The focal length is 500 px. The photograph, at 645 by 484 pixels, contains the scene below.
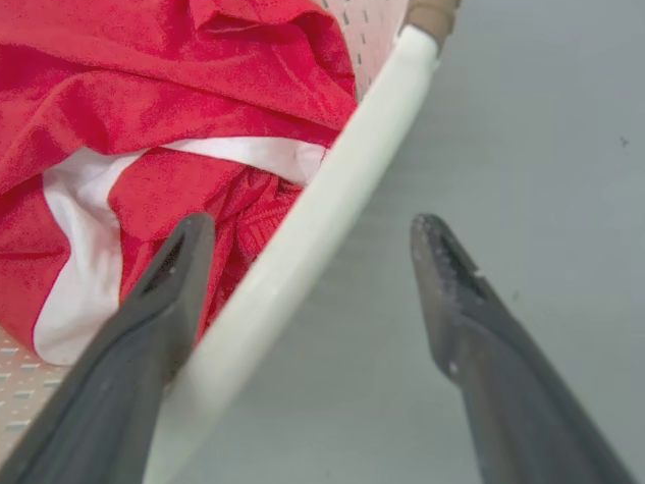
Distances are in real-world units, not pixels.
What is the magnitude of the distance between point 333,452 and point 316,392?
3.3cm

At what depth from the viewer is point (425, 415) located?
27.9cm

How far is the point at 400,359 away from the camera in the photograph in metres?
0.283

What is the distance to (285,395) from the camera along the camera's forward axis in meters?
0.287

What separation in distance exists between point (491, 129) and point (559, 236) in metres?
0.071

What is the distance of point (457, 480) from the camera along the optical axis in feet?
0.900

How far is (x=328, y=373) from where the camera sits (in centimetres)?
28.7

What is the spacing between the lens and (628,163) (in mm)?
285

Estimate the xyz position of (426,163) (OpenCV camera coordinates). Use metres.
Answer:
(0.060, -0.046, 0.294)

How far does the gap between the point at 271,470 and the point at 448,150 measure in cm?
20.7

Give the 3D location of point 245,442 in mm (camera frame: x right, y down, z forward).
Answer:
(-44, 111, 286)

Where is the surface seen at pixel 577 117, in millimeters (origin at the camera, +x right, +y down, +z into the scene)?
(147, -72, 289)

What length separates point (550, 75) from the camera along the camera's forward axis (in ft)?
0.961

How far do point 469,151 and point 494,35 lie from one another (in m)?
0.075

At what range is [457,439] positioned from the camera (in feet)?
0.904

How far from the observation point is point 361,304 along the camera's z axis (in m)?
0.289

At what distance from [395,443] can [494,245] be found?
12.1cm
